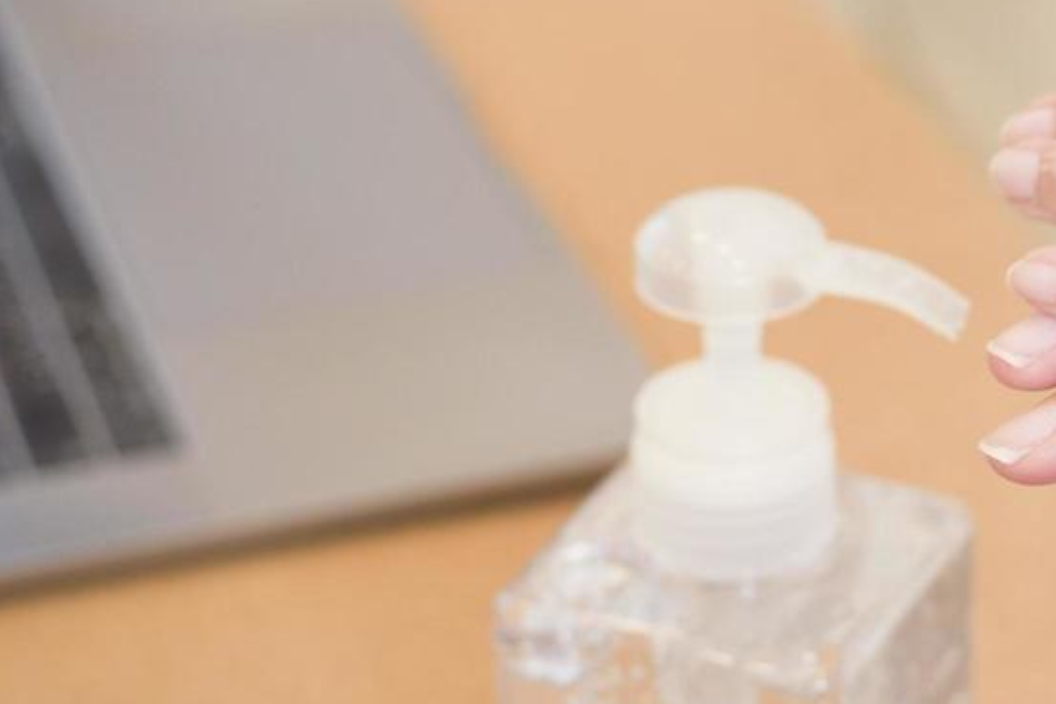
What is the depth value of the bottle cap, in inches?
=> 29.5 in.
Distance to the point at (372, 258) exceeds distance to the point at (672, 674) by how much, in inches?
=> 9.2 in.
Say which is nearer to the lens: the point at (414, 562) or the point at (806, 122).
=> The point at (414, 562).
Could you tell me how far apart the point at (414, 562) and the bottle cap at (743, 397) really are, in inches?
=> 6.8 in.
